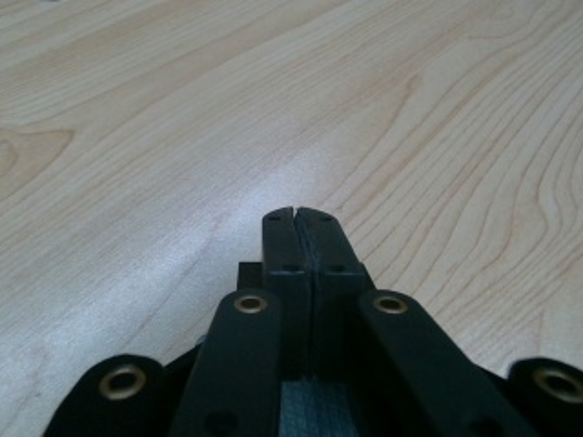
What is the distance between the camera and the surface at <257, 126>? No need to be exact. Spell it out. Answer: fifteen centimetres
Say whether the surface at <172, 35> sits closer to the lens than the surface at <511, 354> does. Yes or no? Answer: no
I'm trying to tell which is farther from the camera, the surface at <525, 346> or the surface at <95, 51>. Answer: the surface at <95, 51>
